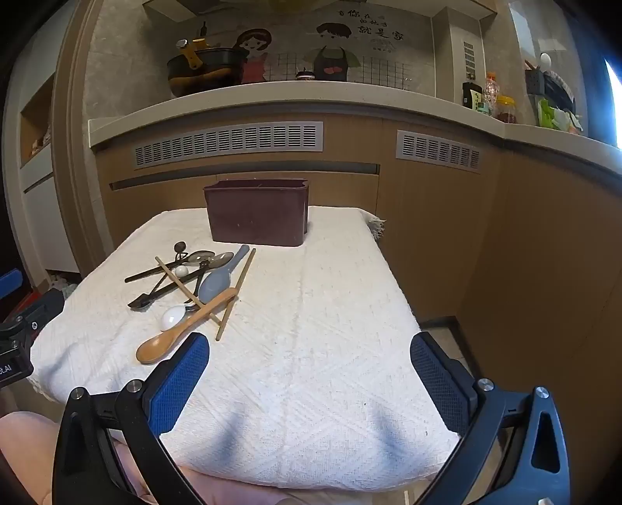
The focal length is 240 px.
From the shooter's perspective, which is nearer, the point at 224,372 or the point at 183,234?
the point at 224,372

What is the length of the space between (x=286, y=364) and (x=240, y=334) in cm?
6.3

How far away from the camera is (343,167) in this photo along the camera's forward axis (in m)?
0.588

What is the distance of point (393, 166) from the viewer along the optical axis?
22.47 inches

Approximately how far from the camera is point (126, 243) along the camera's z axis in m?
0.428

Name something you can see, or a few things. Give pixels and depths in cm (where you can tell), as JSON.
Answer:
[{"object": "wooden spoon", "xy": [183, 330]}, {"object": "box", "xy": [257, 212], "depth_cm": 39.2}]

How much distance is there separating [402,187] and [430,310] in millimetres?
492

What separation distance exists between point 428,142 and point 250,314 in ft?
1.999

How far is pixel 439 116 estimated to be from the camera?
0.468 m

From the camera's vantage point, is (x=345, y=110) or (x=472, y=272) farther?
(x=472, y=272)

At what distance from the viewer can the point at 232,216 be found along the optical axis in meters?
0.402

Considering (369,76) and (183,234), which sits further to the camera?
(369,76)

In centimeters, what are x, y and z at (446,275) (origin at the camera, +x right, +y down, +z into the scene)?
(47.5, 4.0, 73.6)

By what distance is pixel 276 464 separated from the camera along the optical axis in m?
0.125

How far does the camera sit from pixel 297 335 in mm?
242

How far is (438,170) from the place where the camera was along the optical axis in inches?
22.28

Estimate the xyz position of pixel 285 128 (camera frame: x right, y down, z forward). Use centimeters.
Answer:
(-6.2, -34.1, 53.2)

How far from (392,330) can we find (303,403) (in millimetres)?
127
